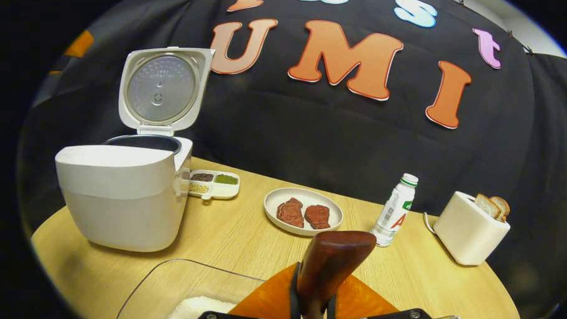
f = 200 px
Query: From where this photo was taken, how far away is the spot at (161, 112)?
Result: Close to 0.435m.
Query: Estimate how far the spot at (433, 206) lies from the spot at (227, 38) in the physical scene.
Result: It's about 1.159m.
Query: Of the spot at (433, 206) and the spot at (410, 55), is the latter farther from the camera? Write 1 for yes and 0 for no.
Result: 0
Query: How far is the spot at (161, 112) located from the spot at (441, 110)?
Result: 0.892m
Query: How far is the spot at (410, 55) located from the spot at (242, 138)?
Result: roughly 0.735m
